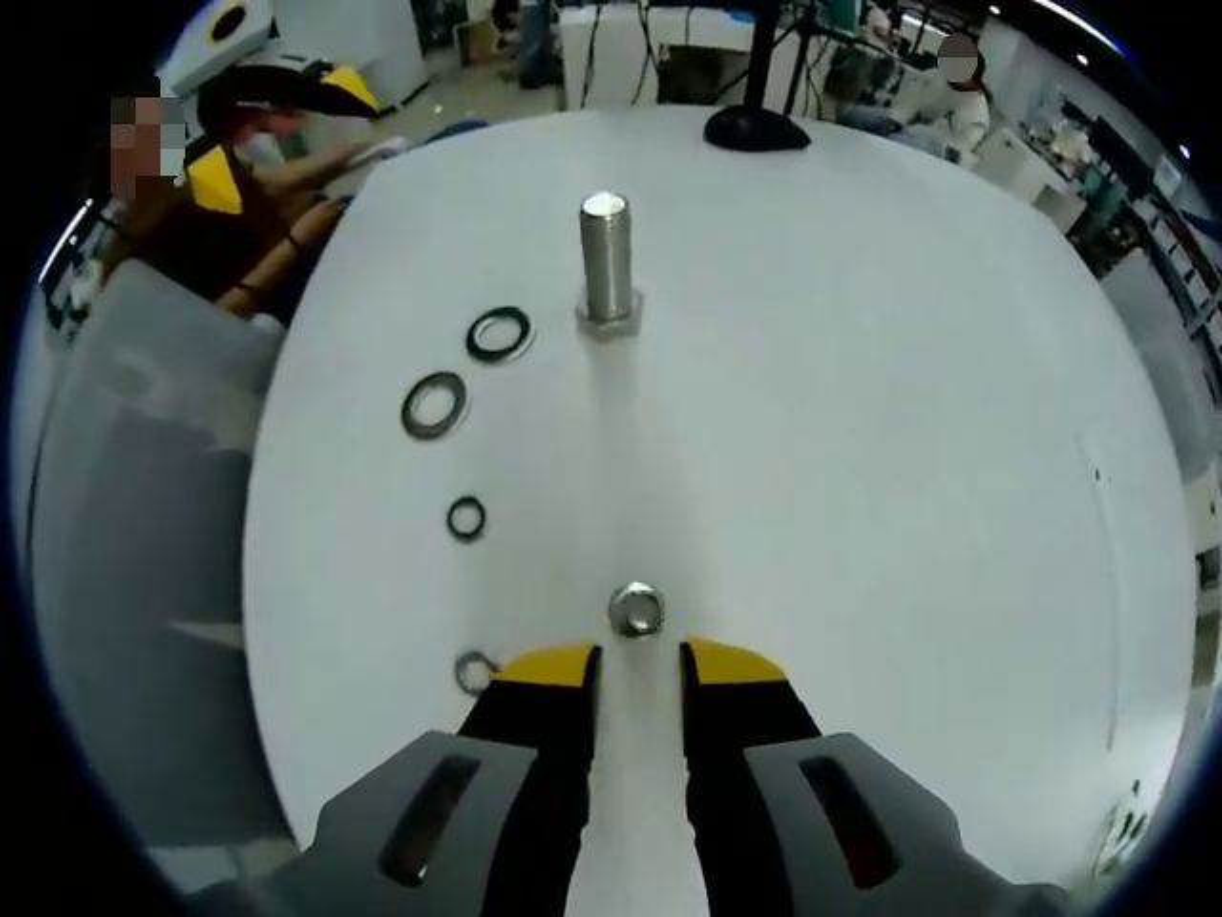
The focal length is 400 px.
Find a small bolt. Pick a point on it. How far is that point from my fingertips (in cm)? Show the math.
Where the fingertips would meet: at (637, 649), depth ~ 12.5 cm
Small bolt: at (638, 610), depth ~ 14.0 cm
Forward = object depth - fingertip depth = 14.0 - 12.5 = 1.5 cm
Right of the fingertips ~ 0.1 cm
Down from the fingertips ~ -0.9 cm
Distance = sqrt(forward**2 + right**2 + down**2) = sqrt(1.5**2 + 0.1**2 + (-0.9)**2) = 1.8 cm
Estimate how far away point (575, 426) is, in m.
0.168
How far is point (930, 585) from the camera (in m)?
0.138
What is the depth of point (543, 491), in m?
0.158
